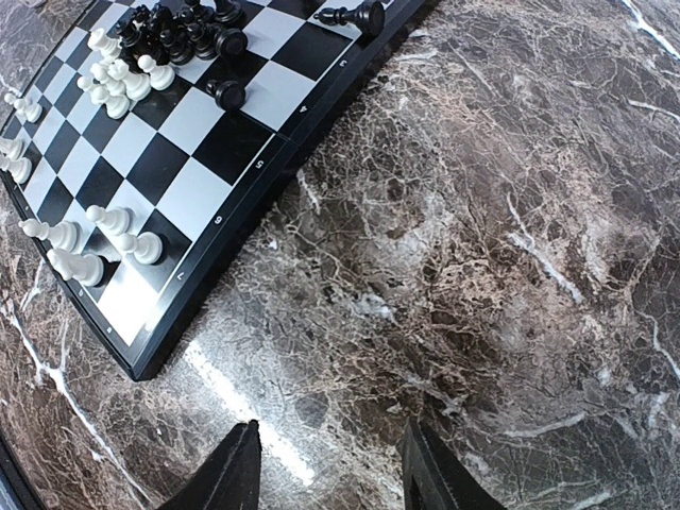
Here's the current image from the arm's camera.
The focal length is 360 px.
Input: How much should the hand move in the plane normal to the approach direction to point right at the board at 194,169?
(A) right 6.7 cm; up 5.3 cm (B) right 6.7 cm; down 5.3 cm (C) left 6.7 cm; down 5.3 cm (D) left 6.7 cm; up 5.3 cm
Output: D
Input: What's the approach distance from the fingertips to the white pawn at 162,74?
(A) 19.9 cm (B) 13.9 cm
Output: B
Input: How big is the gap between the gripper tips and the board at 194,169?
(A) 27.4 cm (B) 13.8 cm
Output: B
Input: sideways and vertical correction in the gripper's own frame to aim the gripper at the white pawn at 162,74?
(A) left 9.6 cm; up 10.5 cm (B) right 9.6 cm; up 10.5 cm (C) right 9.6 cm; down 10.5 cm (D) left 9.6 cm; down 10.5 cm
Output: A
